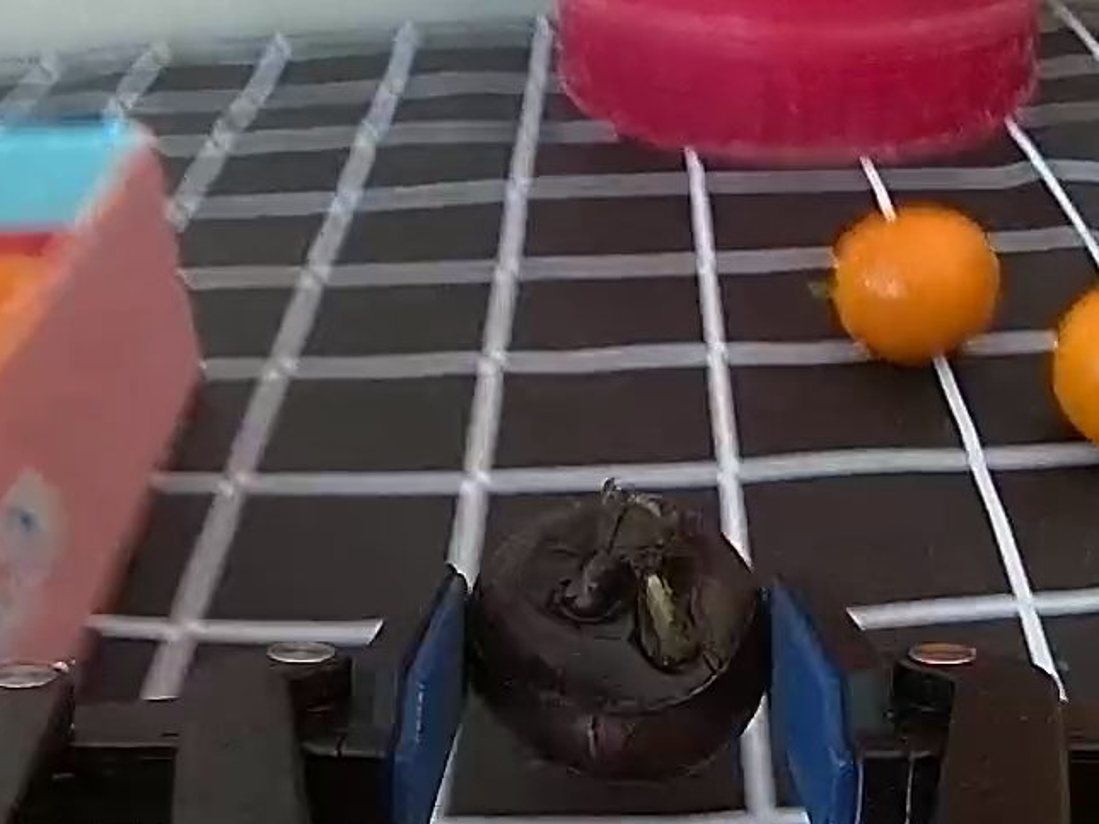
I'd like to know the width of the dark round fruit at (616,625).
=> 0.031 meters
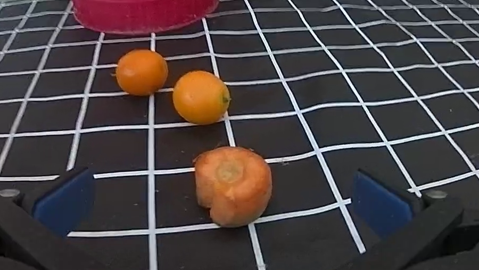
I'd like to know the width of the round orange at (202,98).
=> 0.033 meters
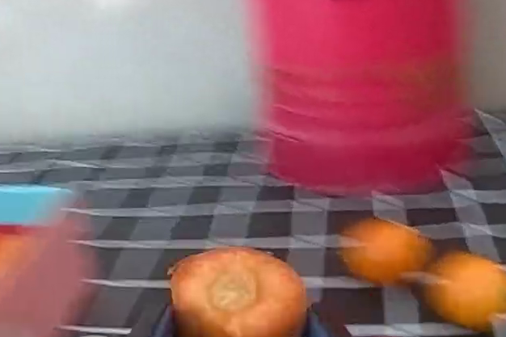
I'd like to know the width of the small orange fruit at (377,250).
=> 0.041 meters
